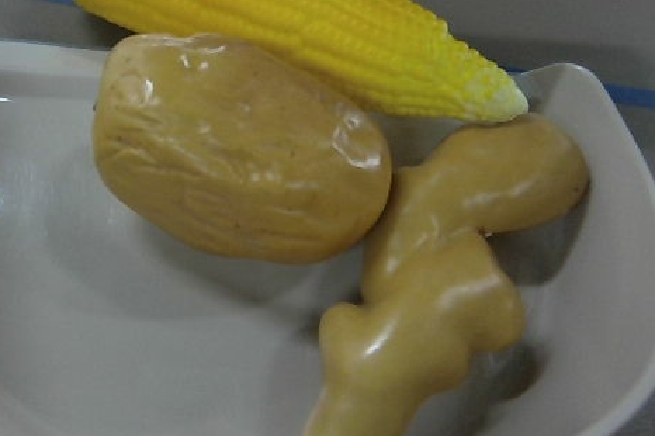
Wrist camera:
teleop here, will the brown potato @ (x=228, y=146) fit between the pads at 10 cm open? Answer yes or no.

Yes.

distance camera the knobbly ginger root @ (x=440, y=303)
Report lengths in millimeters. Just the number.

177

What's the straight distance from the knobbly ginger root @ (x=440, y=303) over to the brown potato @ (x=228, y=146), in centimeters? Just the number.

7.1

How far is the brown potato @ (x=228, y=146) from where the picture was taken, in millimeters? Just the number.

174

